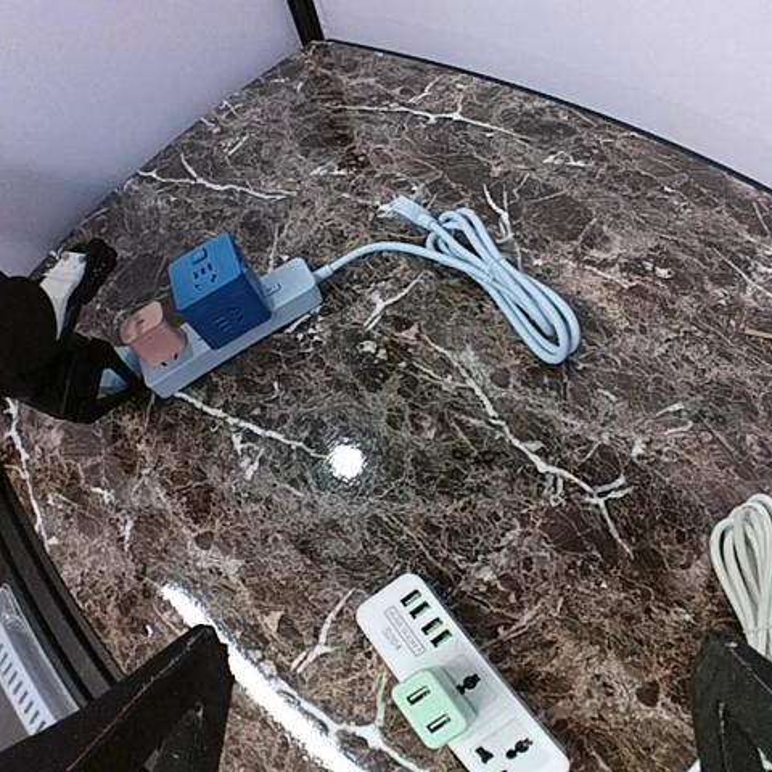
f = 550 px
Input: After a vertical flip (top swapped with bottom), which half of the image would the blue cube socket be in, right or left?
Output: left
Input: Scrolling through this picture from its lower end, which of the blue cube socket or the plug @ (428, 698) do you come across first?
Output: the plug
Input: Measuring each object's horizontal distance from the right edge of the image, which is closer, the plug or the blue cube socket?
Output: the plug
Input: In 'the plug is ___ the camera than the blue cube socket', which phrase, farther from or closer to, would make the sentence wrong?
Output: farther from
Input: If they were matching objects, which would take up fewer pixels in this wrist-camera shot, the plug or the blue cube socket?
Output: the blue cube socket
